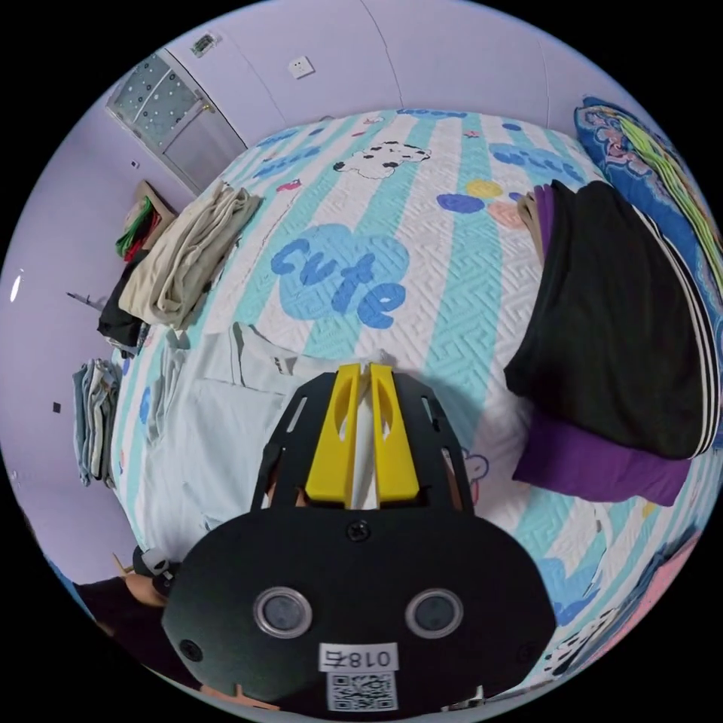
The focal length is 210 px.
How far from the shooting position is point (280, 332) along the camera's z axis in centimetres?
26.4

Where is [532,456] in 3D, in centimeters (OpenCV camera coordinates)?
(13.6, 7.1, 13.0)

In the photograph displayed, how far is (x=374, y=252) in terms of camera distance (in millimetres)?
258

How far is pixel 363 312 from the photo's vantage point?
9.45 inches

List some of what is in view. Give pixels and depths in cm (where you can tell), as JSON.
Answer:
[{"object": "bed", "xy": [452, 301], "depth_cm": 21.2}, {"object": "black garment", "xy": [616, 324]}, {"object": "patterned pillow", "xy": [648, 173]}]

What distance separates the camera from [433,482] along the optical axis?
0.061 m

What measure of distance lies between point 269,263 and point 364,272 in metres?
0.173

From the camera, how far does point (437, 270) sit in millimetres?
226

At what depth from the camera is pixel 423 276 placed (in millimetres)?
230

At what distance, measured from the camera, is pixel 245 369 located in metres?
0.264

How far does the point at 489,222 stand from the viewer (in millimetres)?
224

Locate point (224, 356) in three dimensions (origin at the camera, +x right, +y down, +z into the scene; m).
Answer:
(-0.212, -0.019, 0.279)

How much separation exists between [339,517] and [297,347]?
0.746 ft

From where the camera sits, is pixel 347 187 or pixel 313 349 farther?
pixel 347 187

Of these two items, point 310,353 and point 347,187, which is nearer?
point 310,353

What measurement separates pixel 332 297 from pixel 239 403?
0.187m

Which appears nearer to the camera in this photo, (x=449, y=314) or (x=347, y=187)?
(x=449, y=314)
